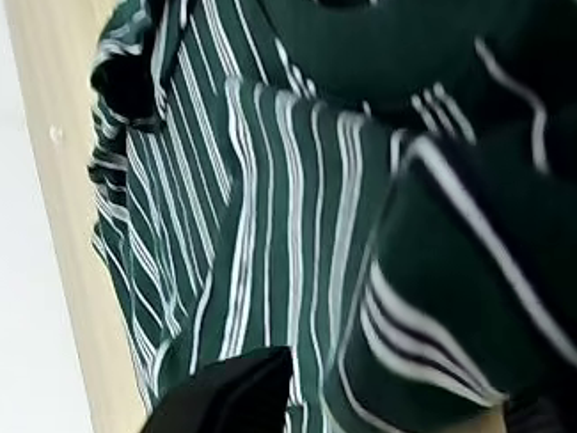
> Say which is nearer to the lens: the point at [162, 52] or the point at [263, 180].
the point at [263, 180]
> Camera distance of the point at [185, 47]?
9.2 in
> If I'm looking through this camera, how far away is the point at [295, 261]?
5.9 in
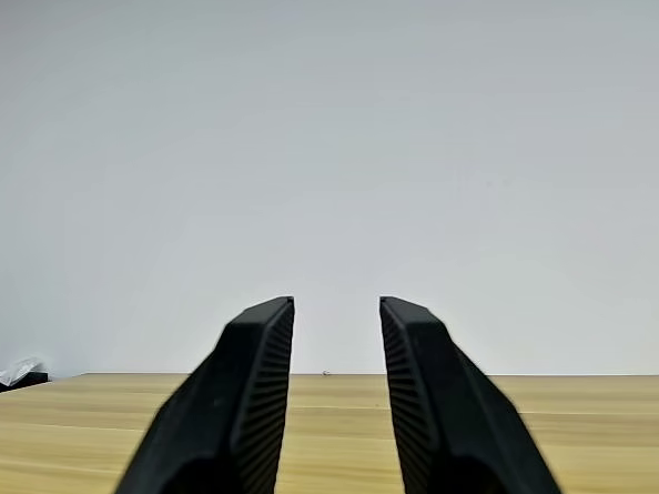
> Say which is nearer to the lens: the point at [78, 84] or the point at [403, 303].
the point at [403, 303]
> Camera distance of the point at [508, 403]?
2.3 in
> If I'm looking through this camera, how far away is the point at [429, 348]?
2.5 in
